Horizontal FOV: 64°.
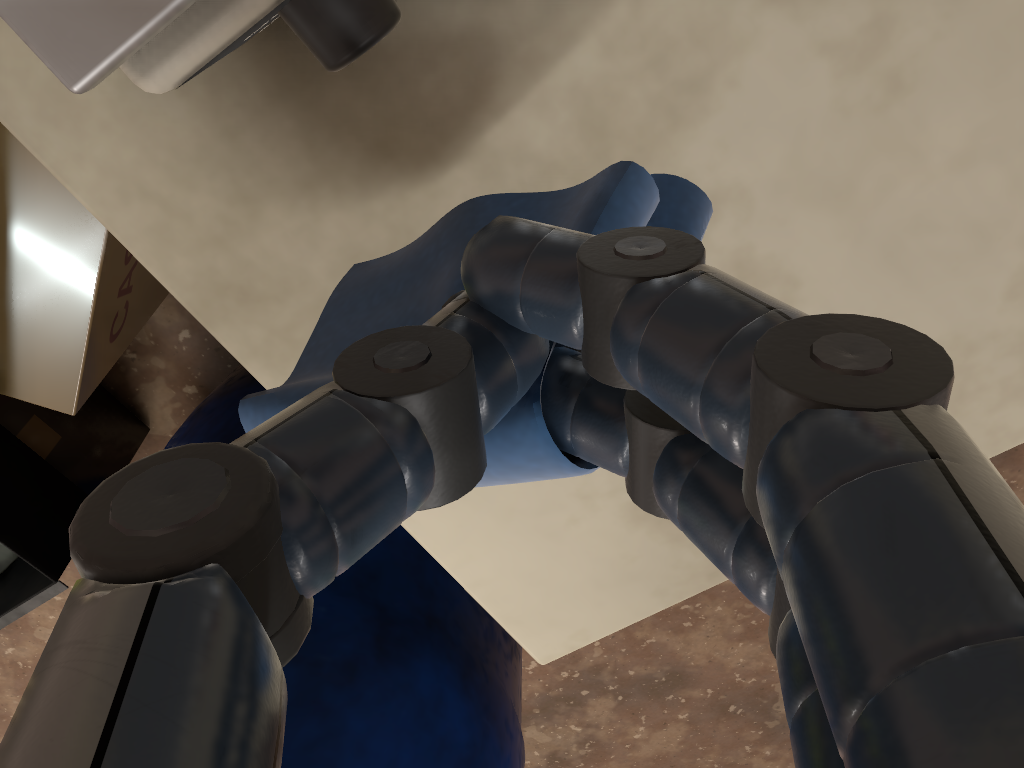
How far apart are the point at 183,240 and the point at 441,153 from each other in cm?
8.4

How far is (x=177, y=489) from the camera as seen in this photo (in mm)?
84

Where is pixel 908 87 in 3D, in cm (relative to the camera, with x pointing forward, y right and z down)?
(23.1, 11.2, -8.4)

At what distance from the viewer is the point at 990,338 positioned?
0.274 meters

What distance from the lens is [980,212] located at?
0.251 meters

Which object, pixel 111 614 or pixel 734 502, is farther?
pixel 734 502

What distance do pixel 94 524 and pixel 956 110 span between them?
0.807 ft

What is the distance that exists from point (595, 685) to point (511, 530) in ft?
5.090

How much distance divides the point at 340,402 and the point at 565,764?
1.995m

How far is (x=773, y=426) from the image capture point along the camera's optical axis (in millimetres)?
76

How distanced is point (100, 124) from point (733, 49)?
7.01 inches

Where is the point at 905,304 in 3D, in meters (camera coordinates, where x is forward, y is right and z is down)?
(0.267, 0.128, -0.026)

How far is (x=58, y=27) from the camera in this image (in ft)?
0.466

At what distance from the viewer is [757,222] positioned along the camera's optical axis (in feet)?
0.822

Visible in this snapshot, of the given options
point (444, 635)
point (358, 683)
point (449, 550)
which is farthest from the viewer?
point (444, 635)

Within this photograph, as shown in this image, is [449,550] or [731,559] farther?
[449,550]

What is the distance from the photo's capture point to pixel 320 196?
0.243 metres

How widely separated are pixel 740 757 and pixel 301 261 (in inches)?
77.01

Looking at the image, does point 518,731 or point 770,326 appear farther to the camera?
point 518,731

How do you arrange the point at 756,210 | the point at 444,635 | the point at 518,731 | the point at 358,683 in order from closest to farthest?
1. the point at 756,210
2. the point at 358,683
3. the point at 444,635
4. the point at 518,731

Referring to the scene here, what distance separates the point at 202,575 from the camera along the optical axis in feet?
0.246

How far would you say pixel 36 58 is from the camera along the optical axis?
0.725 feet

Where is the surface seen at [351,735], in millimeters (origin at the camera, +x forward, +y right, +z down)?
(700, -137, 301)
